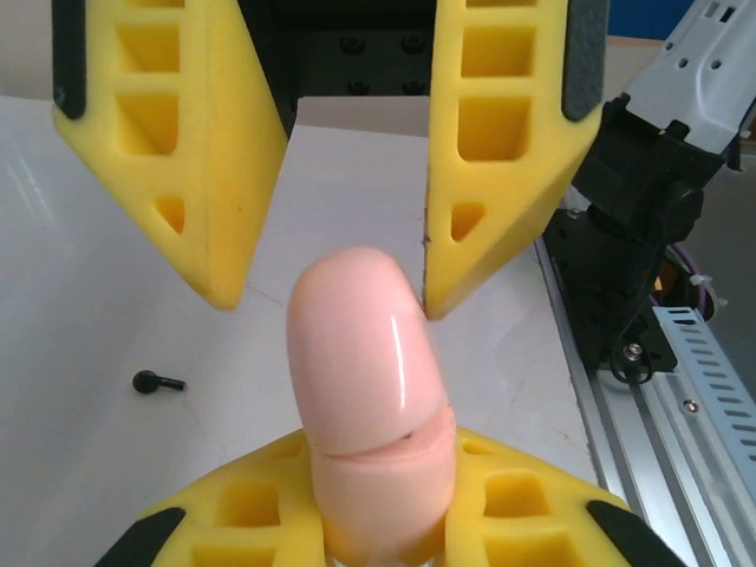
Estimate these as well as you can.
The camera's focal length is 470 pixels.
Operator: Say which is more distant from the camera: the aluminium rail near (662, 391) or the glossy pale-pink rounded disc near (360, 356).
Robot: The aluminium rail
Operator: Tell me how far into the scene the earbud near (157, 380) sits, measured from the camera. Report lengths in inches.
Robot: 11.9 inches
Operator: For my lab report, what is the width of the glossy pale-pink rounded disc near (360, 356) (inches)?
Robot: 0.7 inches
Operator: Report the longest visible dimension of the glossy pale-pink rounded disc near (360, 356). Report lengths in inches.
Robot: 1.1 inches
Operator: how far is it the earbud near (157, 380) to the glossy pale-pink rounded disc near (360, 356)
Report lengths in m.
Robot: 0.289 metres
